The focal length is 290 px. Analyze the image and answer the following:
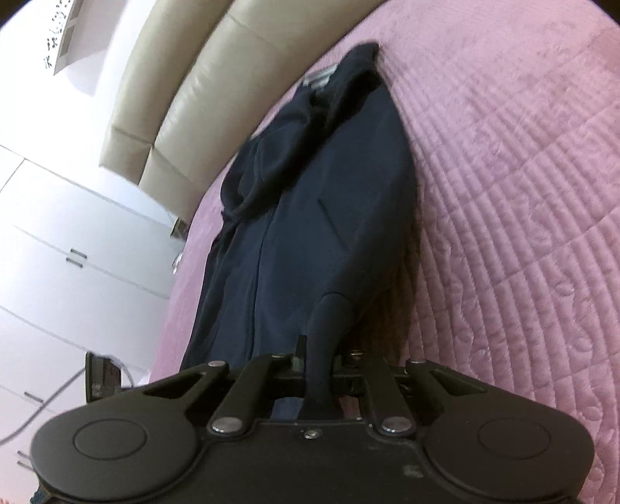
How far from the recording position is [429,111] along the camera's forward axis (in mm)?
238

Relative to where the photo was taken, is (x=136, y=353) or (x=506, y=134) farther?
(x=136, y=353)

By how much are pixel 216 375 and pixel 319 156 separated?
0.33m

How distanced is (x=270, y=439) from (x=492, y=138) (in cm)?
22.8

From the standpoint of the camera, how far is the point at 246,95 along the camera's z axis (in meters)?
0.77

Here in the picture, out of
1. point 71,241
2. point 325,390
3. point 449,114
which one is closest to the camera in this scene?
point 325,390

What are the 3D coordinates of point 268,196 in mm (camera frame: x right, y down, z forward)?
(-71, -113, 427)

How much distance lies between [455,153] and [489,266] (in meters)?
0.10

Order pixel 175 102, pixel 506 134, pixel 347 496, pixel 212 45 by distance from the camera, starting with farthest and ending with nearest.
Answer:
pixel 175 102, pixel 212 45, pixel 506 134, pixel 347 496

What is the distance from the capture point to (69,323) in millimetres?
1132

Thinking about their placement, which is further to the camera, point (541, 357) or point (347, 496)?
point (541, 357)

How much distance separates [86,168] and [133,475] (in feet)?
6.48

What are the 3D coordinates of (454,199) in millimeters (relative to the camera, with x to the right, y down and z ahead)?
(100, -51, 186)

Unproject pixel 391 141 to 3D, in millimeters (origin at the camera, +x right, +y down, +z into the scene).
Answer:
(68, -114, 232)

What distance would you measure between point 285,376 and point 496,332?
0.12 m

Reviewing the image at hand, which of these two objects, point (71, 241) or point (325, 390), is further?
point (71, 241)

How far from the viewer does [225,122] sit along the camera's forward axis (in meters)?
0.87

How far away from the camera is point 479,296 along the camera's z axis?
14.9 cm

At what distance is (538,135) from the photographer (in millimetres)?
136

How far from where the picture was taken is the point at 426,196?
0.679ft

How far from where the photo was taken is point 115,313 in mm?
1366

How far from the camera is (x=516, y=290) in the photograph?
0.13 metres

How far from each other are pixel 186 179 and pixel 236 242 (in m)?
0.89
